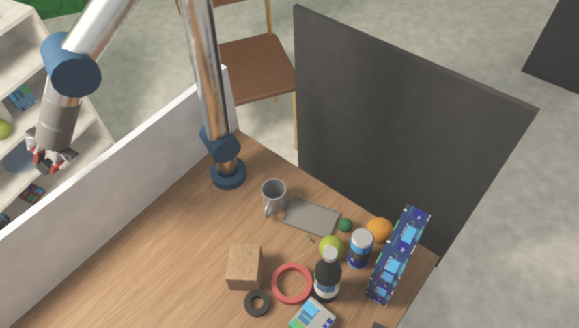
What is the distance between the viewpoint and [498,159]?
1150 mm

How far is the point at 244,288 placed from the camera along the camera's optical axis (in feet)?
3.293

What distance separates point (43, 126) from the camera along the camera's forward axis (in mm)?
769

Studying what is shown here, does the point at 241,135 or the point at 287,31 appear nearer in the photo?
the point at 241,135

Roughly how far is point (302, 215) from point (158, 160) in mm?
423

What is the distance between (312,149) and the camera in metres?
1.777

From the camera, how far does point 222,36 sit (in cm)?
276.5

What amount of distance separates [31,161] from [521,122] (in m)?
1.793

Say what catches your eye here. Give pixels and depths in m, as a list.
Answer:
- box [396, 254]: 0.852 m
- ball [345, 225]: 1.074 m
- tray [311, 217]: 1.131 m

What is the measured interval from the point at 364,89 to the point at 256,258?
658 millimetres

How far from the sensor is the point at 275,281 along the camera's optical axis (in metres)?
1.006

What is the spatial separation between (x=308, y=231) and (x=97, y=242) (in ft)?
1.841

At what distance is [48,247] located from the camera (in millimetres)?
958

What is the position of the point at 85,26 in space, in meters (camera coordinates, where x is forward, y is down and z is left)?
(0.680, -0.228, 0.341)

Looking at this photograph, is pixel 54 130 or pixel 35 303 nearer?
pixel 54 130

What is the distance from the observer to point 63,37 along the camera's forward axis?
713 mm

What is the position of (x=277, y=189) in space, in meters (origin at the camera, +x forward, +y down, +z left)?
(1.159, 0.073, 0.034)
